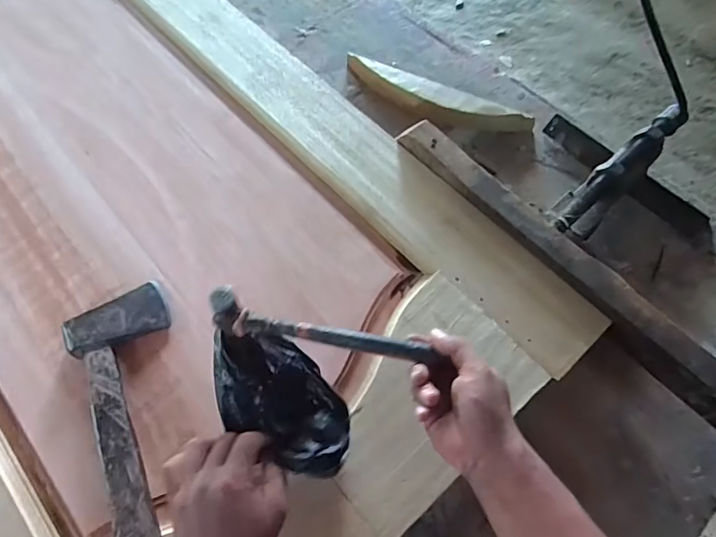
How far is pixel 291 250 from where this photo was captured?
66.0cm

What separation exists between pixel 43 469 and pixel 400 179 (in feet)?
1.892

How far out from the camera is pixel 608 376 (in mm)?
630

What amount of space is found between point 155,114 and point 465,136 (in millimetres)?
538

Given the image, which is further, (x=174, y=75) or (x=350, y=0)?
(x=350, y=0)

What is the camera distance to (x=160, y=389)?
0.591 meters

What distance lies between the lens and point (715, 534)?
4.171 ft

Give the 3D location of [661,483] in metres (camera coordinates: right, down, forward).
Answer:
(0.382, 0.269, 0.587)

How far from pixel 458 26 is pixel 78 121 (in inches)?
80.74

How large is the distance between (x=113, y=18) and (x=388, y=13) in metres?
0.532

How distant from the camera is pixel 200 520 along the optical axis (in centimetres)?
41.1

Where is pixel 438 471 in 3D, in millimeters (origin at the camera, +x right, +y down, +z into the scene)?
(88, 221, 515)

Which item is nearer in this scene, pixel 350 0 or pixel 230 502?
pixel 230 502

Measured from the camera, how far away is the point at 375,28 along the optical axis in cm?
98.8

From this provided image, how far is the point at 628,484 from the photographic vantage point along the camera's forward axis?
0.590 meters

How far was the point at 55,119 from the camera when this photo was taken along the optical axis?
0.796 metres

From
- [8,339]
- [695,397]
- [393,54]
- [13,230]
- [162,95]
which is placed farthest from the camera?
[393,54]

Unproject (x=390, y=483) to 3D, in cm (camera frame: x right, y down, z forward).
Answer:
(3.6, 23.3, 51.6)

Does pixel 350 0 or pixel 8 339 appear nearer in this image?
pixel 8 339

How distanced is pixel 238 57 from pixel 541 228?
58.0cm

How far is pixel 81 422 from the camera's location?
58.4 centimetres

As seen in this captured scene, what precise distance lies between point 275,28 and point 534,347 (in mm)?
839

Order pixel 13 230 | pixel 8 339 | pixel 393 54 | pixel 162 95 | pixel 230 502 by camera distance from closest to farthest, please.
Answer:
pixel 230 502 < pixel 8 339 < pixel 13 230 < pixel 162 95 < pixel 393 54
